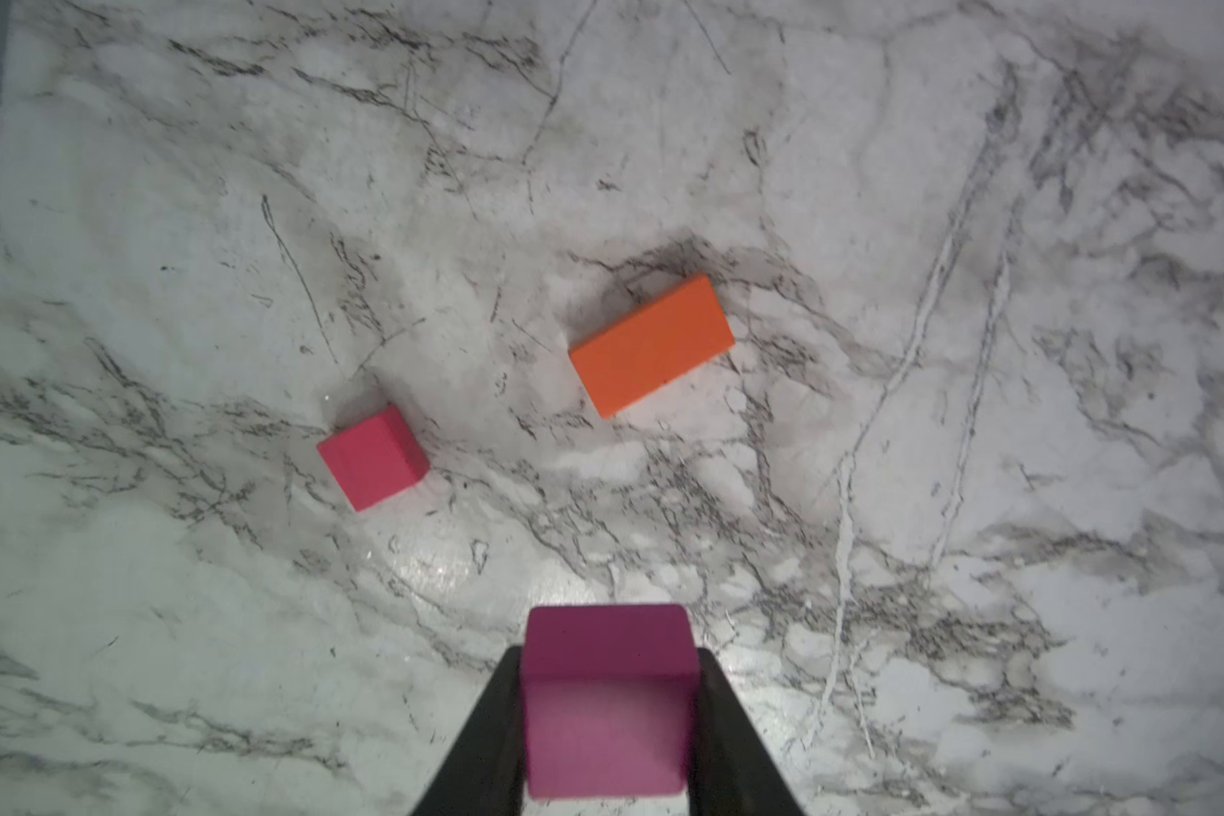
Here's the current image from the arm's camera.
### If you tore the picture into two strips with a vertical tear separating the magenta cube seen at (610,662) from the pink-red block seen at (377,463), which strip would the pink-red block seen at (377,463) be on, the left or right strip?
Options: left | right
left

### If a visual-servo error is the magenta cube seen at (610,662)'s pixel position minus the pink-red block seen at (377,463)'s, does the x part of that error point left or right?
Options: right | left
right

